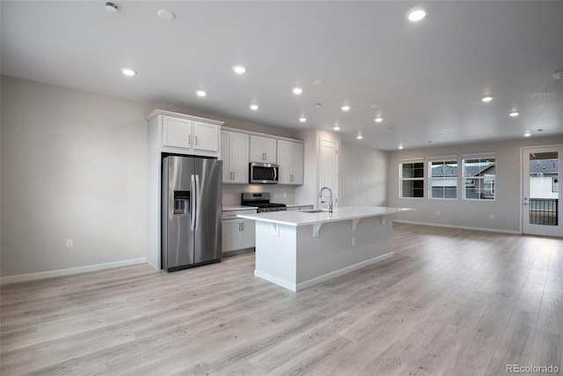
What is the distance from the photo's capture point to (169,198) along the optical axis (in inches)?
154

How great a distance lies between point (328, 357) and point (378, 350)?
1.33ft

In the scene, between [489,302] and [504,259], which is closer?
[489,302]

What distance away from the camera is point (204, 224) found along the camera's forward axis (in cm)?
421

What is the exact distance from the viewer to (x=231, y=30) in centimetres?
235

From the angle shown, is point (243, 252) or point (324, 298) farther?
point (243, 252)

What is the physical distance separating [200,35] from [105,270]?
3480 mm

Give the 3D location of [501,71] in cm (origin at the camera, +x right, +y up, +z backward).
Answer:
(253, 133, -309)

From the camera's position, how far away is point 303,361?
6.27ft

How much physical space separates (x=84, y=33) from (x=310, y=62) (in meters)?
2.15

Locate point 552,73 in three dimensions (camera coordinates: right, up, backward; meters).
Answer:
(3.12, 1.32, -3.10)

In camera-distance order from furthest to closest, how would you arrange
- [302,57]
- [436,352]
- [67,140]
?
1. [67,140]
2. [302,57]
3. [436,352]

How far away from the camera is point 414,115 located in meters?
5.05

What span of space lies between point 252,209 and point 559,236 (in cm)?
777

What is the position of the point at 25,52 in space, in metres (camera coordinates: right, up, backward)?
(-2.61, 1.38, -2.74)

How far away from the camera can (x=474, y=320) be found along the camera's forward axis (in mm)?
2510

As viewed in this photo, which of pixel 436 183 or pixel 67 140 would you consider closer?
pixel 67 140

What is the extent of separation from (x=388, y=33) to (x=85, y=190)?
423cm

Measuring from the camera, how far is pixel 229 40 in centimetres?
250

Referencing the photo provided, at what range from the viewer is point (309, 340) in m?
2.17

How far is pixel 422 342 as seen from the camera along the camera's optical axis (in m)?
2.15

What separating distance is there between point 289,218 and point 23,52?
10.8 feet

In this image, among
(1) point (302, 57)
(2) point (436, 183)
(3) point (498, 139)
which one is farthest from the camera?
(2) point (436, 183)
